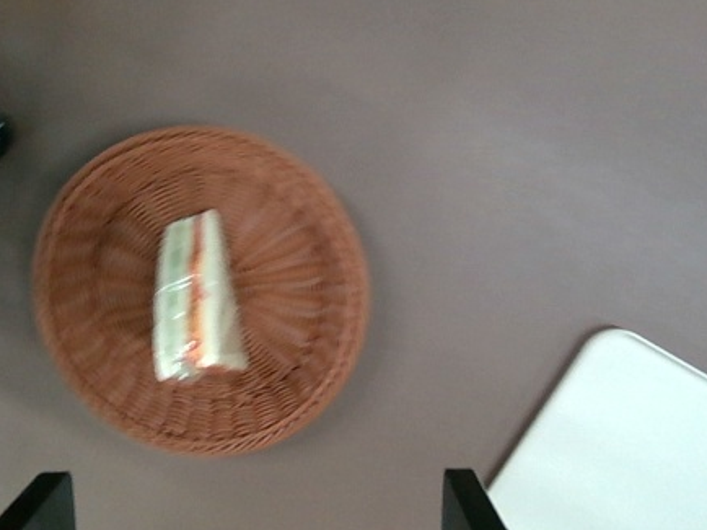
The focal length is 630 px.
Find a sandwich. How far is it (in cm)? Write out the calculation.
Pixel: (197, 297)
Opposite edges: (154, 304), (232, 289)
Size in pixels = √((232 − 154)² + (304 − 289)²) = 79 px
True size ≈ 6.8 cm
Distance = focal length × true size / size in pixels = 630 × 6.8 / 79 = 54.2 cm
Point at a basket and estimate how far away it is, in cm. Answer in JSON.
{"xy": [305, 212], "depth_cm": 56.1}
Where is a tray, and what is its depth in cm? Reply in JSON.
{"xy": [694, 475], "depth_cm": 61.5}
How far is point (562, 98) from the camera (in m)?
0.560
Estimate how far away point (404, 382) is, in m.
0.613
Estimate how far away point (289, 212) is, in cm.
57.4
